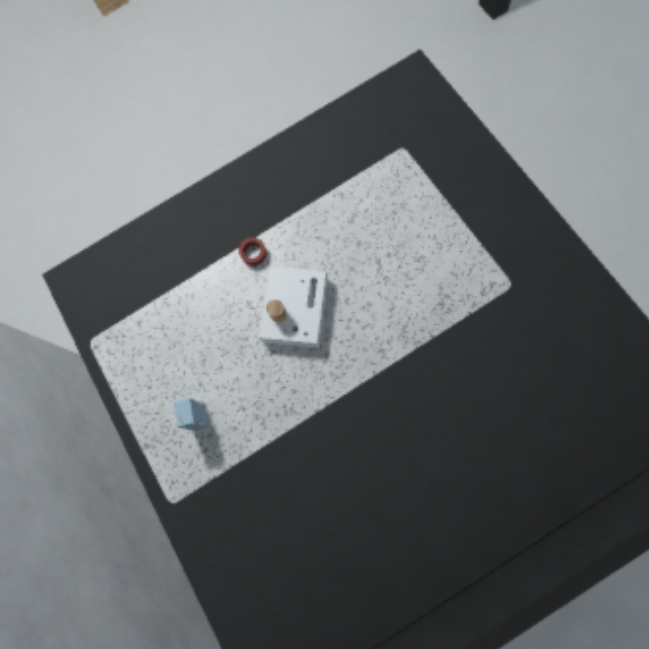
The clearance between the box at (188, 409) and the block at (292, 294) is 0.143 metres.
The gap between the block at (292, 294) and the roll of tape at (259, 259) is 0.029 metres.
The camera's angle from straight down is 16 degrees.
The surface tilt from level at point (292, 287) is 0 degrees.
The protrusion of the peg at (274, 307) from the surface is 0.038 metres.
